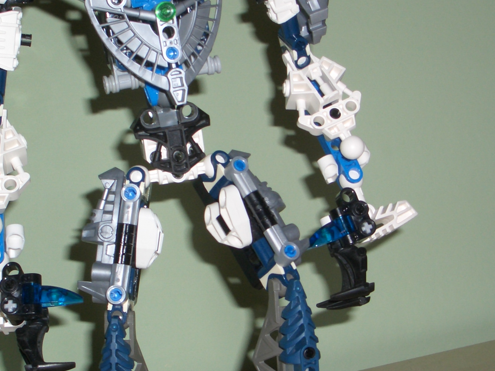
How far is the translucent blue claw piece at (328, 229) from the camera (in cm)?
48.4
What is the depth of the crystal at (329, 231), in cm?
48.4
